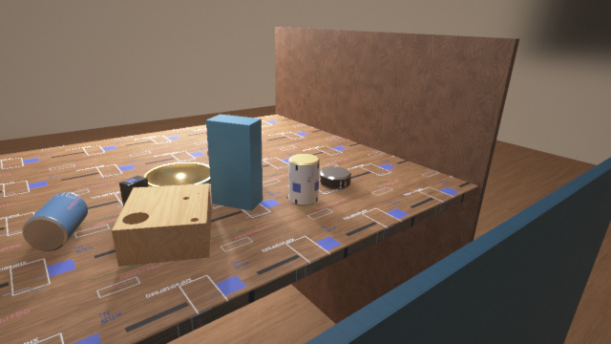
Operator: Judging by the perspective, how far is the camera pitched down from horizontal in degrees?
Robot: 22
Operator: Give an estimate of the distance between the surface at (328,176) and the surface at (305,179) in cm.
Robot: 13.2
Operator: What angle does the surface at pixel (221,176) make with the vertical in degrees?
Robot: 0
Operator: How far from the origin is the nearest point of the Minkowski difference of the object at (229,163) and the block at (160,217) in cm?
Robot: 3.9
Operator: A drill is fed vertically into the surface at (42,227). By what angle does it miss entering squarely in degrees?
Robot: 90
